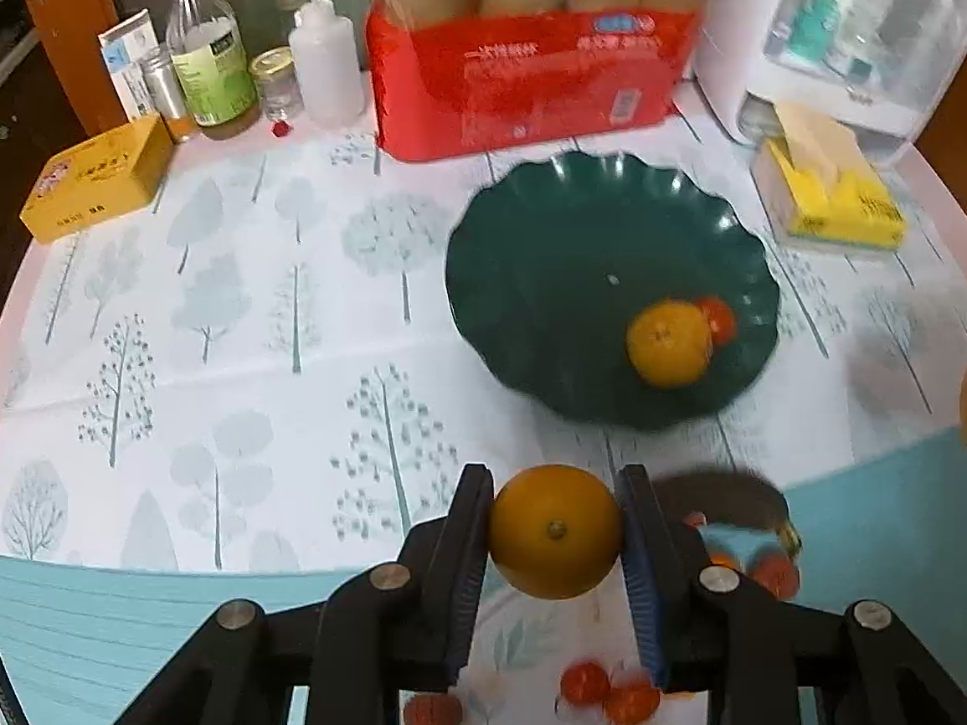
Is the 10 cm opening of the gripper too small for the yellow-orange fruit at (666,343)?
No
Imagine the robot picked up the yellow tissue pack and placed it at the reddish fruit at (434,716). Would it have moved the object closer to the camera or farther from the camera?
Closer
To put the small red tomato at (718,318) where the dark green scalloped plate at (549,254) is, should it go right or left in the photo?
Left
